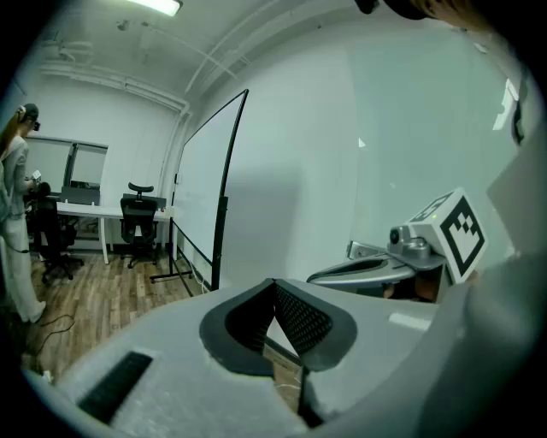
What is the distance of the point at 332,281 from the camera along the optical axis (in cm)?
13.0

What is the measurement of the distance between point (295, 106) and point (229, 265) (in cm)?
150.3

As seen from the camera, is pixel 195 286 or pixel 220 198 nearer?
pixel 220 198

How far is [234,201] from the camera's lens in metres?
1.17

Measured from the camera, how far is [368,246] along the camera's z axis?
0.50 m

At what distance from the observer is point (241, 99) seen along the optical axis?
521 millimetres

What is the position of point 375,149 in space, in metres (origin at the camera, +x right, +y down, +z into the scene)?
(0.477, -0.319, 0.470)

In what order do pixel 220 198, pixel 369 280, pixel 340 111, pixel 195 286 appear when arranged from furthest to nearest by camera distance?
1. pixel 195 286
2. pixel 340 111
3. pixel 220 198
4. pixel 369 280

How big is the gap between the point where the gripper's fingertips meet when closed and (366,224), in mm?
572

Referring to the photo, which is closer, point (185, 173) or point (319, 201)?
point (319, 201)

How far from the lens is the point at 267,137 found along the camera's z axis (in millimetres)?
970

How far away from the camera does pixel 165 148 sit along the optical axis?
75.95 inches

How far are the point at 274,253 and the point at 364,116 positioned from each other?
0.98 meters

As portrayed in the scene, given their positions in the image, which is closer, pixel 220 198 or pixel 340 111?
pixel 220 198

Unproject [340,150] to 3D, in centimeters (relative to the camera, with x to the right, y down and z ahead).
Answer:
(37.6, -37.9, 63.2)

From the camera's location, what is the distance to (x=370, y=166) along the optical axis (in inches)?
19.39

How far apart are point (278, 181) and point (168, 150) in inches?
102.95

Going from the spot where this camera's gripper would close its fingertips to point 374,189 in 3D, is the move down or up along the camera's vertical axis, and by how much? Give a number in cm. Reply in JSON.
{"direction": "up", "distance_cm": 17.8}

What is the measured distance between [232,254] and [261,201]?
1.856 feet

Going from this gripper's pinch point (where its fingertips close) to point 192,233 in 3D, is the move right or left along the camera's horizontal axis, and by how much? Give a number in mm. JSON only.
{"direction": "left", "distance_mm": 523}

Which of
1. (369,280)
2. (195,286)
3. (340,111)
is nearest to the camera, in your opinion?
(369,280)

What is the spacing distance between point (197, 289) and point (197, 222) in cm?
120.5

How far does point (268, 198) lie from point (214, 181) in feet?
1.37

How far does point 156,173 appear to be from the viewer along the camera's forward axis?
74.16 inches

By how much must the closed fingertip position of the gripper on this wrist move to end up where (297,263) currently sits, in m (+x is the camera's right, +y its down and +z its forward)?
(0.137, 0.228, 0.637)

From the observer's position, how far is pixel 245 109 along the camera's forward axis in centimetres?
123.1

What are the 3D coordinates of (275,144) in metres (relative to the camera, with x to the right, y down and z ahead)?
(0.014, -0.564, 0.916)
